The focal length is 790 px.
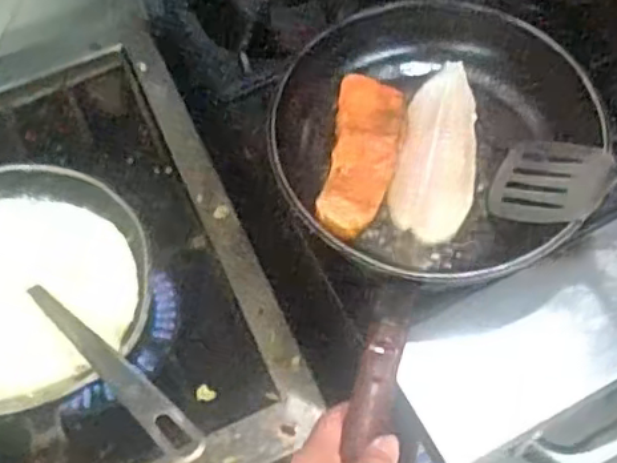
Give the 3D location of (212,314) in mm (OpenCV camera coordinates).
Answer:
(-101, 87, 827)

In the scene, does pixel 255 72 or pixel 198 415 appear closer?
pixel 198 415

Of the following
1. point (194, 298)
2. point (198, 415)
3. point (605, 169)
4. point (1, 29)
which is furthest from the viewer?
point (1, 29)

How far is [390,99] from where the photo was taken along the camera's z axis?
2.432 feet

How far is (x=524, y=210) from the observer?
68.4 centimetres

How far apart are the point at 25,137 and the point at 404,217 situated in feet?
1.671

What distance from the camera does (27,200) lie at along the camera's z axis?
34.44 inches

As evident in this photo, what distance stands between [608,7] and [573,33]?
4.4 centimetres

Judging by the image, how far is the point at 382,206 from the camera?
2.321ft

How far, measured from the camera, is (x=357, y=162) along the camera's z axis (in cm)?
70.9

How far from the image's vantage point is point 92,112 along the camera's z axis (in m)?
0.960

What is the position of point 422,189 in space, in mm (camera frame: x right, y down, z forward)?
(104, -38, 715)

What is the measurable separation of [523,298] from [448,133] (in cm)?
16.9

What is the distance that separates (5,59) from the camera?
0.954m

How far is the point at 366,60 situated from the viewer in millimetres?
777

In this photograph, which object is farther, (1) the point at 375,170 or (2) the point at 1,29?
(2) the point at 1,29

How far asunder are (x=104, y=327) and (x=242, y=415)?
18.2cm

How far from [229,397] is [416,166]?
0.934 feet

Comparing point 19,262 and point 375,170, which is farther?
point 19,262

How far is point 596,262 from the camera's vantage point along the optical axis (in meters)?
0.675

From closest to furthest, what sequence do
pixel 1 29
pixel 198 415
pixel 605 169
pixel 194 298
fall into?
pixel 605 169 < pixel 198 415 < pixel 194 298 < pixel 1 29

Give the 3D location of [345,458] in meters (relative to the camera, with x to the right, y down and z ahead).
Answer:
(0.024, 0.150, 0.520)

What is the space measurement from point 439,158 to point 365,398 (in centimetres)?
27.2
